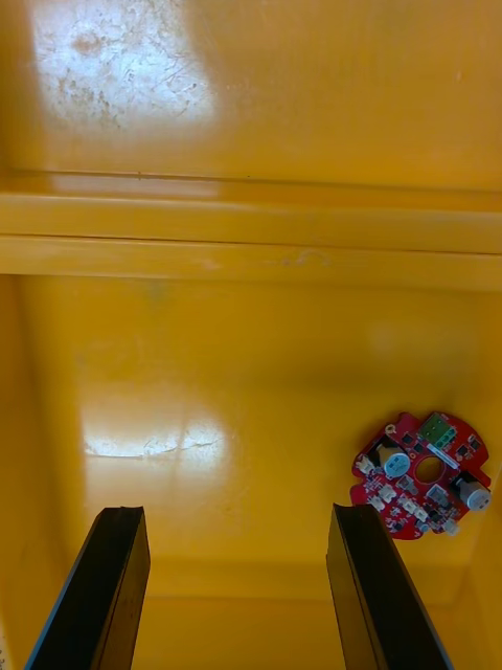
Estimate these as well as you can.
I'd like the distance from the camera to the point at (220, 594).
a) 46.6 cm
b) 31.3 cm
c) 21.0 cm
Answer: b) 31.3 cm
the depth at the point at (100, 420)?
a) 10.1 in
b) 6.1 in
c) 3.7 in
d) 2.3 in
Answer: a) 10.1 in
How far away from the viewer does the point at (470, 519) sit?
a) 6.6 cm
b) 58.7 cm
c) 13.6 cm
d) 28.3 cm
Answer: d) 28.3 cm
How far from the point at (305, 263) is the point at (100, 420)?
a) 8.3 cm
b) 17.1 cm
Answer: b) 17.1 cm
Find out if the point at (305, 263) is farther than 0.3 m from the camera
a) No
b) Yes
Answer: a) No
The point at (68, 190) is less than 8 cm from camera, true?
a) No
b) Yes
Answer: a) No
